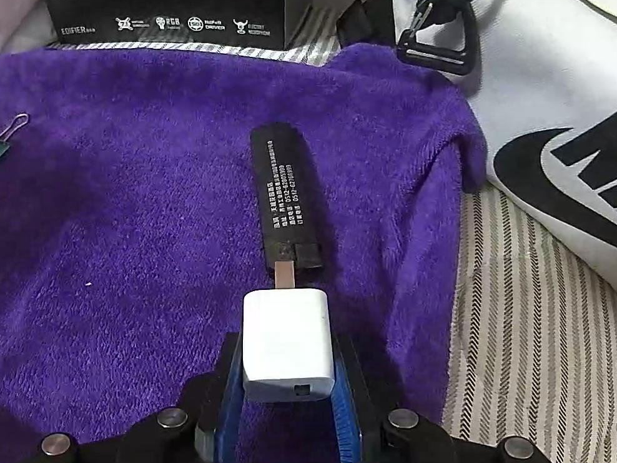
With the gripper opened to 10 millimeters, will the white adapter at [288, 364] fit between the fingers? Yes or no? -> No
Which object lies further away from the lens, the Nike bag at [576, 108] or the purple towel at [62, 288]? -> The purple towel
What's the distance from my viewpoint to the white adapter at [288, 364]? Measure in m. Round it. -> 0.10 meters
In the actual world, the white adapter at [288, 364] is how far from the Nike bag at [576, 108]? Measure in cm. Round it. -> 13 centimeters
